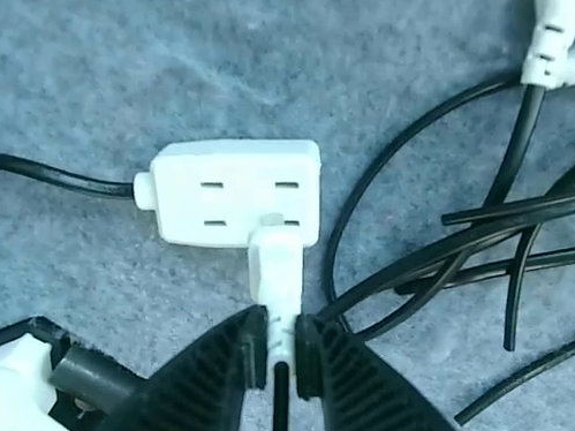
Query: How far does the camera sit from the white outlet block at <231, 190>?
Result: 15.1 cm.
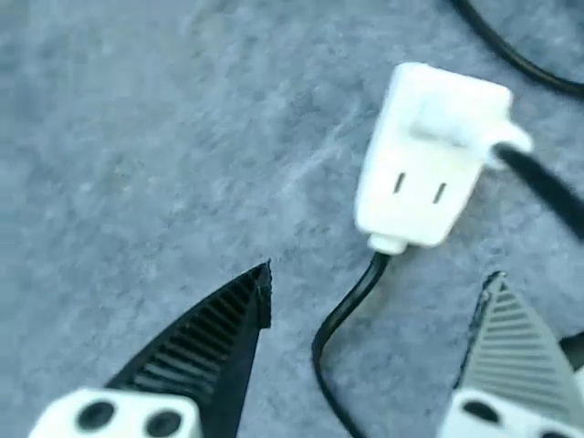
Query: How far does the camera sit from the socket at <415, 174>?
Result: 11.3 cm.
